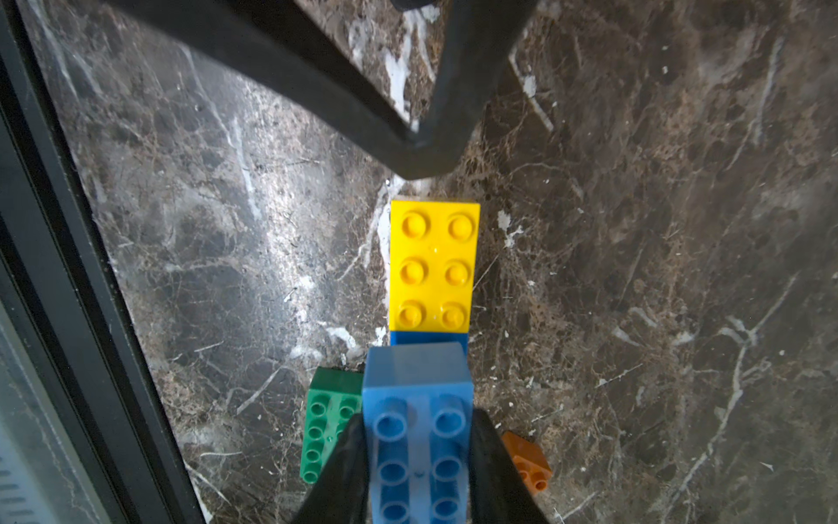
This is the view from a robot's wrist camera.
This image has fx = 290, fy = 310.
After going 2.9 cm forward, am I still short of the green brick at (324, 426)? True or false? true
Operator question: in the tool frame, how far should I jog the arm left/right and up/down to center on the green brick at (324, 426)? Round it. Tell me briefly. You'd move 6 cm left and 7 cm down.
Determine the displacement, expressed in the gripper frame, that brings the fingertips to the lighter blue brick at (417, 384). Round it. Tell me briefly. Head 0 cm left, 2 cm up and 0 cm back.
